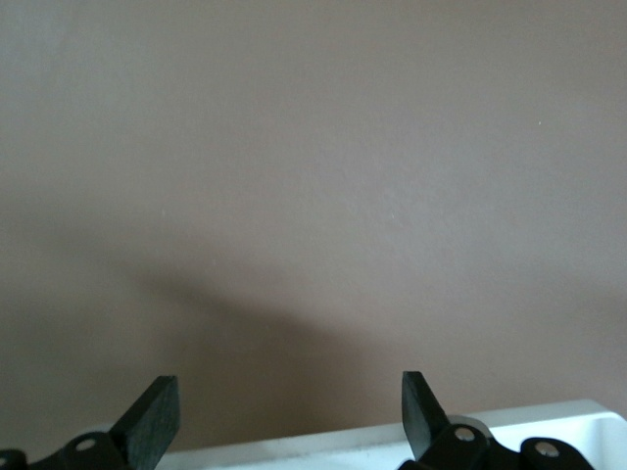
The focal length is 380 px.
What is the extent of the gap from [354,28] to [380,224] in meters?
0.18

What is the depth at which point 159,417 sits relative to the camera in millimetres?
131

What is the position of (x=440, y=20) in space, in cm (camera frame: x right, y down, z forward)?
(11.3, -20.1, 34.4)

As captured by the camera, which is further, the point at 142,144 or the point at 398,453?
the point at 142,144

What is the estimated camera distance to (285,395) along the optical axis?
0.36m

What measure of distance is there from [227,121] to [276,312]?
180mm

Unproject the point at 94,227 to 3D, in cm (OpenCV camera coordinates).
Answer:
(-20.0, -1.1, 34.0)

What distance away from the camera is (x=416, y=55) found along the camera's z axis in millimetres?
345

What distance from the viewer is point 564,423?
0.19m

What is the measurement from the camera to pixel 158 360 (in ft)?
1.15

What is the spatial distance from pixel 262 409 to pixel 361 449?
0.21 meters

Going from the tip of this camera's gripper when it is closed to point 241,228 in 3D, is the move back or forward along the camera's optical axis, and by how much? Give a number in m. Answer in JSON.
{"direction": "forward", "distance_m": 0.183}

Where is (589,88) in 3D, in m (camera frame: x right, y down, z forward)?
(0.258, -0.143, 0.356)

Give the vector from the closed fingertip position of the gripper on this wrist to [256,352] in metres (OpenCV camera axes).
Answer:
(-0.046, 0.043, 0.191)

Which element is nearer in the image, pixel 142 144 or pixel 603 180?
pixel 142 144

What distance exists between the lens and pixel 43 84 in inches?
12.95

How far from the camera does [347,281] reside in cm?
35.5

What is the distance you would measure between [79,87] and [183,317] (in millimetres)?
224

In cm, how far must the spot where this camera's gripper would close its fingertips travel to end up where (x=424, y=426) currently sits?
6.5

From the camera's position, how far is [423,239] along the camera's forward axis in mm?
357

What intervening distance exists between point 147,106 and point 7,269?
0.19m

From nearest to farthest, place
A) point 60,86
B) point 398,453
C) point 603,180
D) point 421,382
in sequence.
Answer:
1. point 421,382
2. point 398,453
3. point 60,86
4. point 603,180

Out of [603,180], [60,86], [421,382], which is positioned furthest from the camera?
[603,180]

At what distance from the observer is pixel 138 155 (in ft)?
1.11

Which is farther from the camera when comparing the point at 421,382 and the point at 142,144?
the point at 142,144

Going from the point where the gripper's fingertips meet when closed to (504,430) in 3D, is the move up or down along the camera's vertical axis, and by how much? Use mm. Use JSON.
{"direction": "down", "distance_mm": 30}

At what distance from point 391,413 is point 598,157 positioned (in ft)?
1.04
